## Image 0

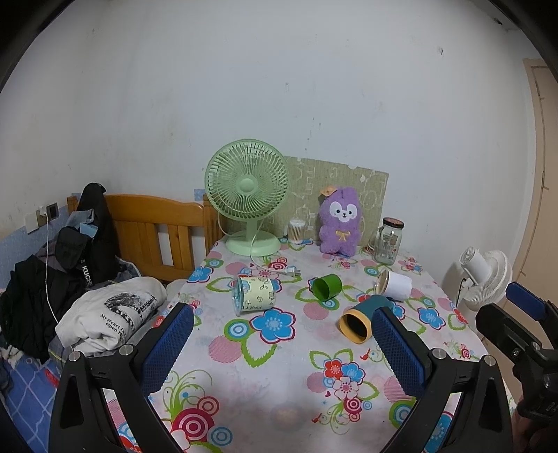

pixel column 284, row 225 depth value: 30.0 in
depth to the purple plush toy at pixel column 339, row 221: 25.3 in
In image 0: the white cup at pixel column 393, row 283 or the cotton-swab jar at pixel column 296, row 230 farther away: the cotton-swab jar
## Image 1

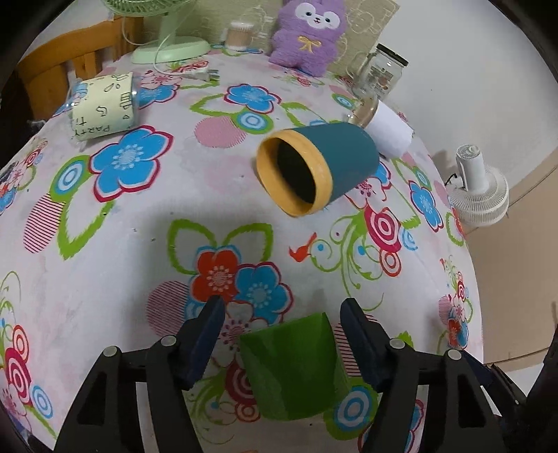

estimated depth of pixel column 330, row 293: 6.0 in
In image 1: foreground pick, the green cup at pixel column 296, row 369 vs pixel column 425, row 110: the green cup at pixel column 296, row 369
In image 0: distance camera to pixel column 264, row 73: 21.7 in
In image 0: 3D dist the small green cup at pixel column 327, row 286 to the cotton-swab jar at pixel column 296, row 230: 11.1 in
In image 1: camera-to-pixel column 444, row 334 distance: 6.8 in
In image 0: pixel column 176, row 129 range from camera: 24.9 in
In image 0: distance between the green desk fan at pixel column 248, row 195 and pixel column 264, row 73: 17.9 in
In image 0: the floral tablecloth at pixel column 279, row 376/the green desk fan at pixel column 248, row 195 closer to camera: the floral tablecloth
